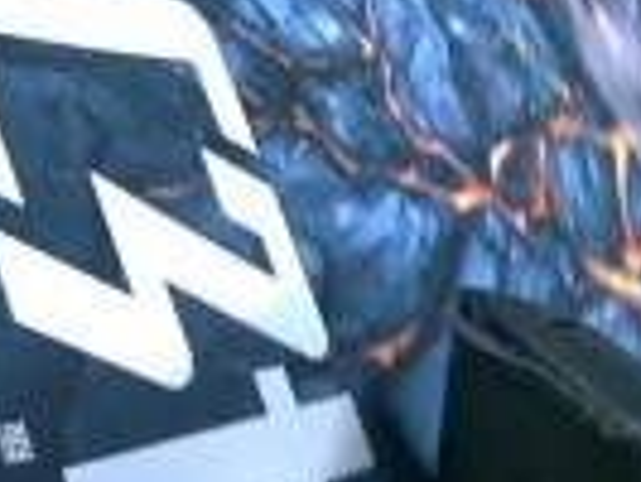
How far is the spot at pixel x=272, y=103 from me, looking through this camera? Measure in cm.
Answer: 11.6
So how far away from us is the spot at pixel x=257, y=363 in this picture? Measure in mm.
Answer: 95
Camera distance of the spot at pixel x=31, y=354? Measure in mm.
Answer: 77
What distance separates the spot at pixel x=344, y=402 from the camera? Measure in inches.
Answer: 4.0
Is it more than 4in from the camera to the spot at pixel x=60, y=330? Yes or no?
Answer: no
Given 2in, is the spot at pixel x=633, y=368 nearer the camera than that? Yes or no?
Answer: no
